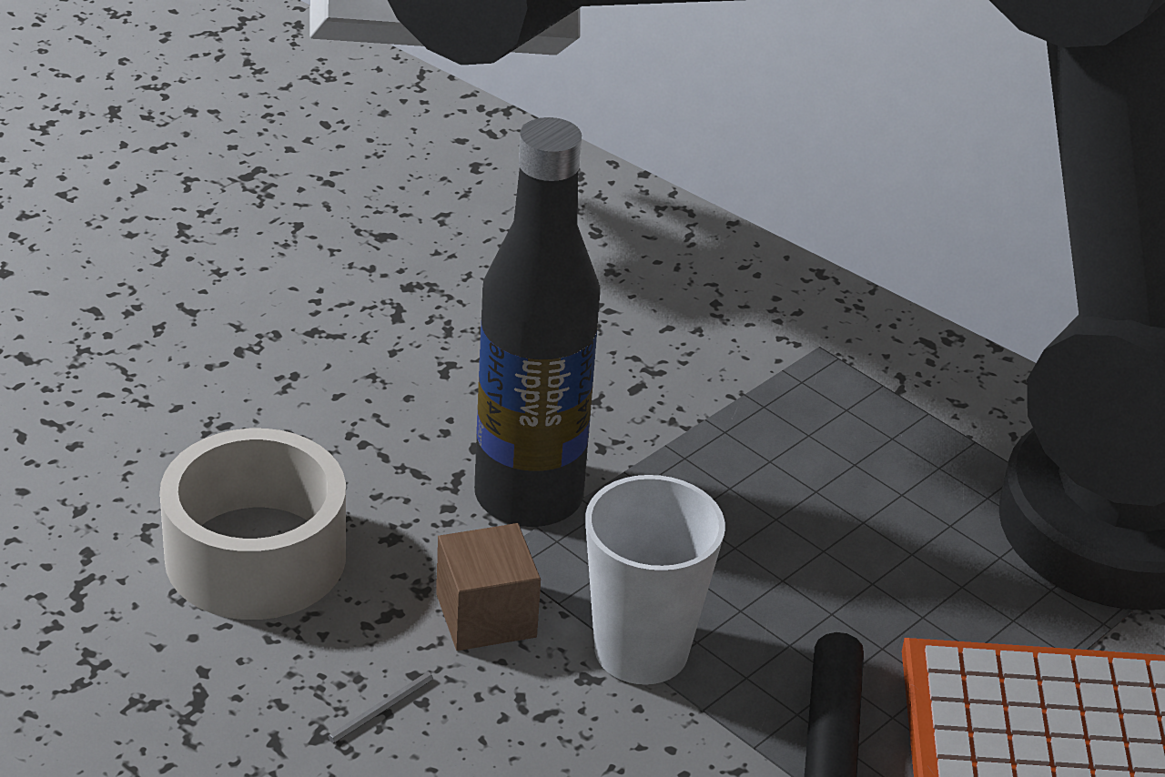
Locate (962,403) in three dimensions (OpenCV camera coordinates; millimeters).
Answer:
(221, 9, 1382)

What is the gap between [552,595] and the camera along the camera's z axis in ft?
4.06

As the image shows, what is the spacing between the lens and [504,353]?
1.21 meters

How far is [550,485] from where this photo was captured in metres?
1.26

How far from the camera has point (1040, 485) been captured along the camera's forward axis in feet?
4.18

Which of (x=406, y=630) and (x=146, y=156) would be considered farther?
(x=146, y=156)

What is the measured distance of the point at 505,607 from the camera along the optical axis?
119.3 cm

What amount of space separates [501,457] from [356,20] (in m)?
0.26

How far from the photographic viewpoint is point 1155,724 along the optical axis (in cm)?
116.8

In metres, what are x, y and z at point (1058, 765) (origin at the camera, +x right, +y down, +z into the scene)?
(0.229, 0.182, 1.147)

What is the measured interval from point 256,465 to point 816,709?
1.066 feet

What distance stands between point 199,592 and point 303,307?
258 millimetres

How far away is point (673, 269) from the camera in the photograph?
4.811ft

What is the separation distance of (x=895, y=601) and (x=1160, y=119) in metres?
0.29

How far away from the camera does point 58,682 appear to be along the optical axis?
117.1 centimetres

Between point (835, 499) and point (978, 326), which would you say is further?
point (978, 326)

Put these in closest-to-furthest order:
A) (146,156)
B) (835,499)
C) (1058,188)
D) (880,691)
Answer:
(880,691)
(835,499)
(146,156)
(1058,188)

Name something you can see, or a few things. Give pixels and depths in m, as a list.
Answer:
- cup [644, 597]: 1.143 m
- cube [488, 586]: 1.181 m
